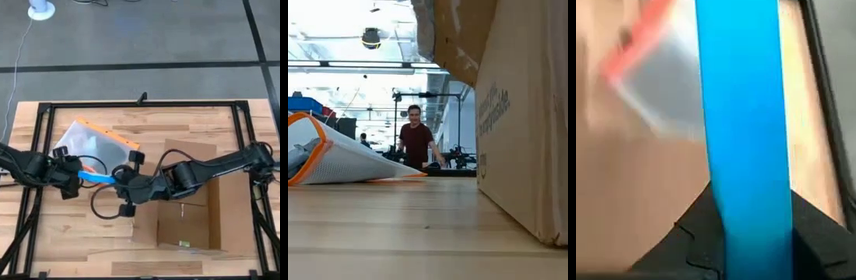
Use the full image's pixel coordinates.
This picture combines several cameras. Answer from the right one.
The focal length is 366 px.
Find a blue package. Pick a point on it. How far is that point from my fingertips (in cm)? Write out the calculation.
Where the fingertips would meet: at (746, 194), depth ≈ 10.9 cm
Blue package: at (740, 75), depth ≈ 7.5 cm
Ahead = object depth - fingertip depth = 7.5 - 10.9 = -3.4 cm
Right of the fingertips ≈ -0.5 cm
Down from the fingertips ≈ -3.0 cm
Total distance = sqrt(ahead^2 + right^2 + down^2) = sqrt((-3.4)^2 + (-0.5)^2 + (-3.0)^2) = 4.6 cm
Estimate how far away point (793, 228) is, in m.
0.074
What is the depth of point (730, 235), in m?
0.076
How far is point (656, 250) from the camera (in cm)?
6.4
